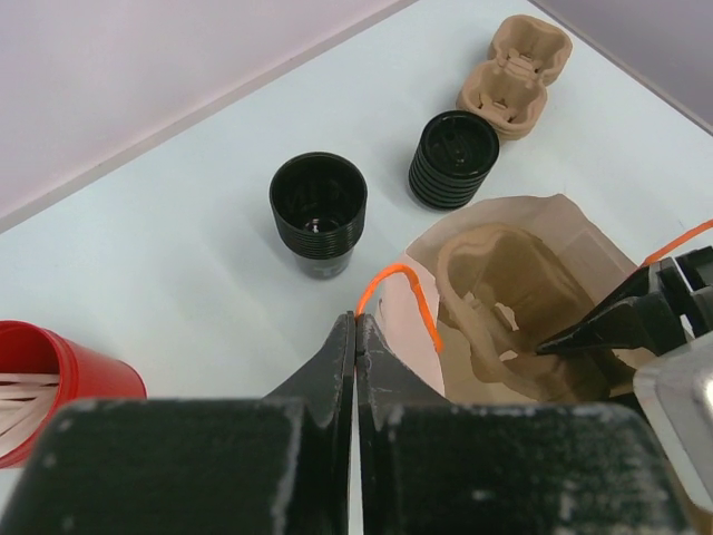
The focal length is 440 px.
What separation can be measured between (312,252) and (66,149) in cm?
35.4

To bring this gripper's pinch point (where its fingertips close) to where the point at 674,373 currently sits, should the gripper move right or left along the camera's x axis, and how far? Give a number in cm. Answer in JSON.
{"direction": "right", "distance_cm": 8.1}

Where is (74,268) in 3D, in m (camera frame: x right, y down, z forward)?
(-0.340, -0.003, 0.511)

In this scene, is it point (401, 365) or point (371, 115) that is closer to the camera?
point (401, 365)

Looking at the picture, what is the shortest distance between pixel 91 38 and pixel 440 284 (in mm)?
463

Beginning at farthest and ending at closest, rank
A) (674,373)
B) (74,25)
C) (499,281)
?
1. (74,25)
2. (499,281)
3. (674,373)

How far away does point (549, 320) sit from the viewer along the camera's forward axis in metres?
0.28

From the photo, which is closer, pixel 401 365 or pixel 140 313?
pixel 401 365

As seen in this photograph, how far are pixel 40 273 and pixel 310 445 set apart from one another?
592 millimetres

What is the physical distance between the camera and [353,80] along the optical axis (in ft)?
2.11

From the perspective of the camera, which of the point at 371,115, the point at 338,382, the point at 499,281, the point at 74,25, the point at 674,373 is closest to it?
the point at 338,382

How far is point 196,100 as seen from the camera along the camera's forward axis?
600mm

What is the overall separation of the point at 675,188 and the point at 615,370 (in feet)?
1.59

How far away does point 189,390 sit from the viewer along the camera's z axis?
0.46 metres

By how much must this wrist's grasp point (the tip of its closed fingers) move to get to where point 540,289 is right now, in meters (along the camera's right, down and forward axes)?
(0.119, -0.006, 0.132)

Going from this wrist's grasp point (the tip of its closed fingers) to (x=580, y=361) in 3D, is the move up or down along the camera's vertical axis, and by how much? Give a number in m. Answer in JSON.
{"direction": "down", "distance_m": 0.034}

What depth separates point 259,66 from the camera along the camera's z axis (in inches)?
24.78

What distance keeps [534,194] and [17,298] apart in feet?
2.12

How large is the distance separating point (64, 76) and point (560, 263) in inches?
20.71

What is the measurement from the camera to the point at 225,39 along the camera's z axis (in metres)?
0.56

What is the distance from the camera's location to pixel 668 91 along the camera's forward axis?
70.8cm

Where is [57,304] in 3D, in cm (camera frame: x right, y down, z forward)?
(-34.7, 3.9, 49.3)

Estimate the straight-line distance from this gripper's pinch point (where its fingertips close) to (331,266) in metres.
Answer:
0.32

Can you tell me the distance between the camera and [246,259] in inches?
20.70

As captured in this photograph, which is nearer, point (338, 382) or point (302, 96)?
point (338, 382)

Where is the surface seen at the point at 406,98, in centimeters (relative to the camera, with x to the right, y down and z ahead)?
(6.7, -25.2, 63.6)

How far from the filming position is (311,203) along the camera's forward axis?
45.9 centimetres
